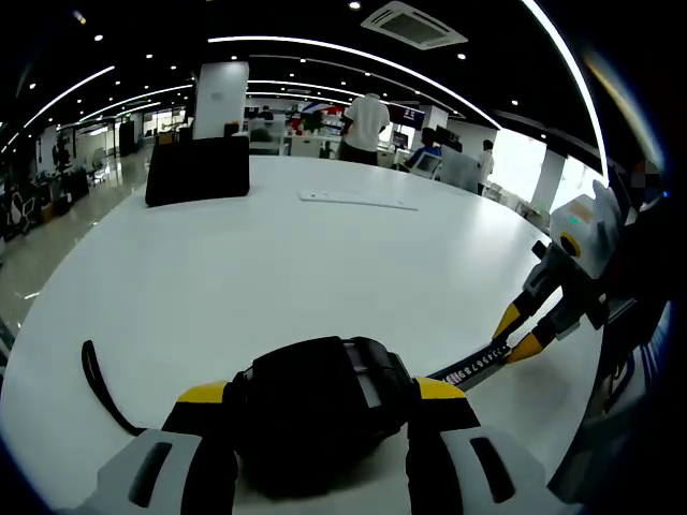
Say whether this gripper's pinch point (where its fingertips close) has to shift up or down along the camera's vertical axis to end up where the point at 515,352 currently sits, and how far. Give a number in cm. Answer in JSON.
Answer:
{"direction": "down", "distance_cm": 2.6}

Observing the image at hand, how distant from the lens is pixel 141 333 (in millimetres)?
142

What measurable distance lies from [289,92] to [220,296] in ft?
23.37

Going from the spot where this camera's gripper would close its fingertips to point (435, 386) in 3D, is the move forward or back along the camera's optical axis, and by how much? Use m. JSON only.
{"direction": "back", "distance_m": 0.026}

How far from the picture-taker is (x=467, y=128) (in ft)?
16.49

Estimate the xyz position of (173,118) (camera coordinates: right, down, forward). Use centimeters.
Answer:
(-387.6, -370.5, 354.7)

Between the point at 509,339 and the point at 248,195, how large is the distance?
1.596 ft

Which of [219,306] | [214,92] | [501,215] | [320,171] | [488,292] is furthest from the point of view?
[214,92]

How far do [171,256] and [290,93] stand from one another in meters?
7.03

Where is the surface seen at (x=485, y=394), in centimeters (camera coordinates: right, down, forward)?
(13.6, 11.0, 14.9)

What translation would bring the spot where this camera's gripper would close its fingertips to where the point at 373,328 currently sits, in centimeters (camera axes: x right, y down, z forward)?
(3.2, -0.7, 8.4)

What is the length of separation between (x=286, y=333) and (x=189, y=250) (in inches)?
6.81

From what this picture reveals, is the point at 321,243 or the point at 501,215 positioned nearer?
the point at 321,243

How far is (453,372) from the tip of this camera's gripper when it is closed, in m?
0.11

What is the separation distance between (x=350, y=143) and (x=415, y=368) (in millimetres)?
2567

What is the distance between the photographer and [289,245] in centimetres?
28.7

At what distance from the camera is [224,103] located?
347.2cm

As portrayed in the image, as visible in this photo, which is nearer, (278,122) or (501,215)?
(501,215)

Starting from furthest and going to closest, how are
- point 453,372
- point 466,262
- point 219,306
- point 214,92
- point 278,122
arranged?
1. point 214,92
2. point 278,122
3. point 466,262
4. point 219,306
5. point 453,372

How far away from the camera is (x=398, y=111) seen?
158.85 inches

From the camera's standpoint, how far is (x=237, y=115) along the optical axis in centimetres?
373.6

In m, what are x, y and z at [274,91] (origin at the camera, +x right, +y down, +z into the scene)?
(-1.690, -5.131, 4.860)

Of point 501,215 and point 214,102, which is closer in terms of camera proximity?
point 501,215

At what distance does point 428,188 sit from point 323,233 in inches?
25.37

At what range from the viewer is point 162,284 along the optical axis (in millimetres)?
191

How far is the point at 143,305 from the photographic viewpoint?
0.17m

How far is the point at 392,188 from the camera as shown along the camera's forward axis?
63.5 centimetres
